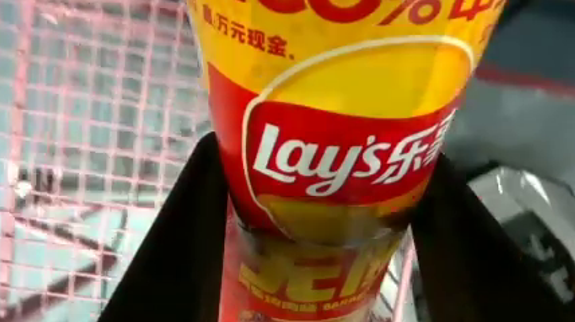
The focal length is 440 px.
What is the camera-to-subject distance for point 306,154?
0.238 ft

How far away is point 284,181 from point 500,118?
0.960m

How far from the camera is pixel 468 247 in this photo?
79 millimetres

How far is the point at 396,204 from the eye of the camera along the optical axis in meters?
0.084

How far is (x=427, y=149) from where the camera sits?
3.10 inches

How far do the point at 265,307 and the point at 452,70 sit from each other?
0.237 feet

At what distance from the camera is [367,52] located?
0.199 ft

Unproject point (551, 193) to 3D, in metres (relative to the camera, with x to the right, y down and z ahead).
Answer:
(0.508, 0.063, 0.829)

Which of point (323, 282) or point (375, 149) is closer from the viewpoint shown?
point (375, 149)

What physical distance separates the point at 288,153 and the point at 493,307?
41mm

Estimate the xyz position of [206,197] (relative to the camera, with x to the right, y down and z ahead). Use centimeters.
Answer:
(-1.7, 0.8, 9.2)

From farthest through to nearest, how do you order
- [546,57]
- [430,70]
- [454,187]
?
[546,57], [454,187], [430,70]

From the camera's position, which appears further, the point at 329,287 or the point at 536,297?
the point at 329,287

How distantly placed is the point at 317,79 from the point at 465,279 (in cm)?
4.3

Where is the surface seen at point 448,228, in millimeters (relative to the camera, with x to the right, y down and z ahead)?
(31, 13, 83)

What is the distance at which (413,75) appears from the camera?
0.063 meters

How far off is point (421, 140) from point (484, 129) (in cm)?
93.7

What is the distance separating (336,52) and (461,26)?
0.018 meters

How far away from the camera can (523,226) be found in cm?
86.8

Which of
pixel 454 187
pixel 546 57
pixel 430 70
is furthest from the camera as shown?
pixel 546 57

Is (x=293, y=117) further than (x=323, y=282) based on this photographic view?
No

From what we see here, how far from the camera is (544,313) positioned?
67 mm

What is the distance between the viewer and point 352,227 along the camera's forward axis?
0.085m
